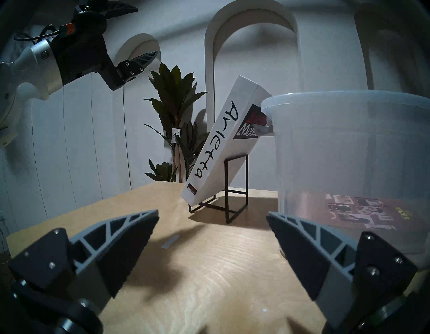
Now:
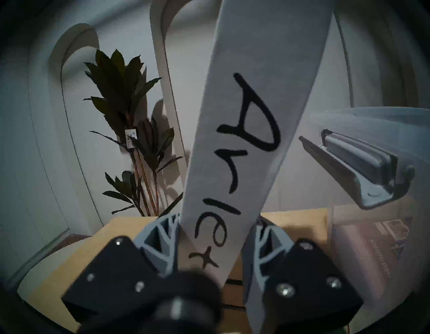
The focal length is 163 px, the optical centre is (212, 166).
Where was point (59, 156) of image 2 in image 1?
[111, 140]
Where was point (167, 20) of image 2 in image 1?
[219, 43]
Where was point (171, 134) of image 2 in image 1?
[206, 137]
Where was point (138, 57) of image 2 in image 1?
[192, 73]
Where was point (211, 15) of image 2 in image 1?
[254, 45]
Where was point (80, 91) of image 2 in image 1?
[139, 91]
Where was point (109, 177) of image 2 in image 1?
[152, 164]
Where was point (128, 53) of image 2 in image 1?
[184, 68]
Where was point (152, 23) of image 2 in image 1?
[206, 45]
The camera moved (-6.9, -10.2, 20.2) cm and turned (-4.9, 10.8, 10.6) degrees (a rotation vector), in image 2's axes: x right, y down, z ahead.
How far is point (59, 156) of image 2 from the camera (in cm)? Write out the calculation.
Same point in image 1: (111, 140)
Lens distortion: too large to triangulate
Depth ≈ 148.2 cm
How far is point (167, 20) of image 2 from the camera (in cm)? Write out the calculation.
Same point in image 1: (219, 43)
Lens distortion: too large to triangulate
Depth ≈ 115.7 cm
